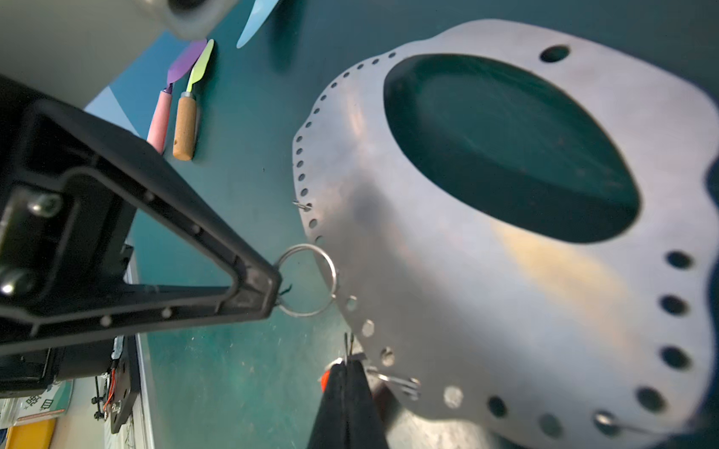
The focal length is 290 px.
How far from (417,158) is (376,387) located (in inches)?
3.90

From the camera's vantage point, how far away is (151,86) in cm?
51.4

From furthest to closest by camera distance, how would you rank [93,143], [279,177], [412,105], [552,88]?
1. [279,177]
2. [412,105]
3. [552,88]
4. [93,143]

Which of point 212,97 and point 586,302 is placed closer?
point 586,302

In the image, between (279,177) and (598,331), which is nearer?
(598,331)

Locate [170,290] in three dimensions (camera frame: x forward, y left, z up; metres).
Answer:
(0.103, 0.070, -0.023)

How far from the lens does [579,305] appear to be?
0.283 ft

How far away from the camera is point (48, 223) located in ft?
0.26

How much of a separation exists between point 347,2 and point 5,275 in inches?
8.82

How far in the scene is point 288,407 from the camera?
0.547ft

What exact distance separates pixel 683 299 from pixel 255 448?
209 mm

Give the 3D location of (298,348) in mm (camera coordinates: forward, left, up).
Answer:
(170, 36, -68)

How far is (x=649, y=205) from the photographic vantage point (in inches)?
3.26

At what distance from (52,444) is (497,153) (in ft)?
3.08

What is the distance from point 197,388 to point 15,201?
0.22 meters

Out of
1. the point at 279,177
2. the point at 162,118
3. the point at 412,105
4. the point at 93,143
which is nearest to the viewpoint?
the point at 93,143

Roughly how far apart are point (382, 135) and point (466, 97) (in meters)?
0.04

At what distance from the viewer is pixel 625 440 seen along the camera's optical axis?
7.8cm

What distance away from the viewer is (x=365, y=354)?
0.13 meters

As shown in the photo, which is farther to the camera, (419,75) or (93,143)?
(419,75)

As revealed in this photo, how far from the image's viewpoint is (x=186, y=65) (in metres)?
0.43

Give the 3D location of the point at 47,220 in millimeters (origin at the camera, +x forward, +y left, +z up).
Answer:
(78, 92, 1)

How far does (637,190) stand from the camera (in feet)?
0.29
